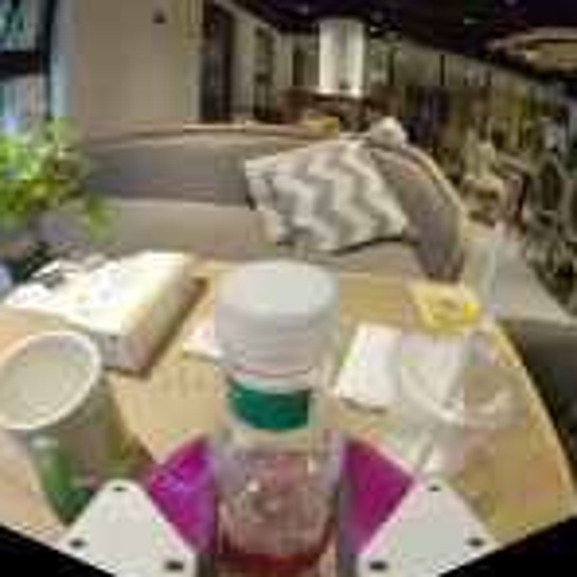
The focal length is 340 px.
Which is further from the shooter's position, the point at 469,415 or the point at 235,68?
the point at 235,68

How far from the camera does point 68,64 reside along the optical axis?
1263 millimetres

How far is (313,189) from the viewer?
1.074m

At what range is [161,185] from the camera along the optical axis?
53.06 inches

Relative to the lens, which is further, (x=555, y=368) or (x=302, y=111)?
(x=302, y=111)

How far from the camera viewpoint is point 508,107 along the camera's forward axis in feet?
14.609

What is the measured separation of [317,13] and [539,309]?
16.002 feet

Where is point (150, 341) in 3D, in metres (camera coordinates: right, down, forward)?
(-0.137, 0.051, 0.316)

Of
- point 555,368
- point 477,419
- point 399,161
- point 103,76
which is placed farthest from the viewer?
point 103,76

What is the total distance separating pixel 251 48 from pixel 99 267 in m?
4.985

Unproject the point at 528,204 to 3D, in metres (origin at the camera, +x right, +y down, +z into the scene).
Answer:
(3.018, -1.086, 3.393)

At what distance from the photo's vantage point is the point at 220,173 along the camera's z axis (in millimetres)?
1314

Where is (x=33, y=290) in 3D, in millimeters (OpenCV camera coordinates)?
(-382, -2, 406)

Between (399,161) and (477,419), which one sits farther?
(399,161)

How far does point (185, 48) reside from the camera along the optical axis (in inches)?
98.75

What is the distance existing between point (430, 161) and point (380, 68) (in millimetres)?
5208

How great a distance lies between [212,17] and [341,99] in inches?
77.58

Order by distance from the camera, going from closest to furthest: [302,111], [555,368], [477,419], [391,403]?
[477,419], [391,403], [555,368], [302,111]

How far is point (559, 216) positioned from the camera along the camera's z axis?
190.4 centimetres

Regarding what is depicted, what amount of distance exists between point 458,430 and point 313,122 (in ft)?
10.938

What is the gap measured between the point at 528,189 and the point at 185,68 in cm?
402.6

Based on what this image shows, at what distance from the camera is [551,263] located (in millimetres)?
2291

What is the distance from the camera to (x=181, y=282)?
0.376 m
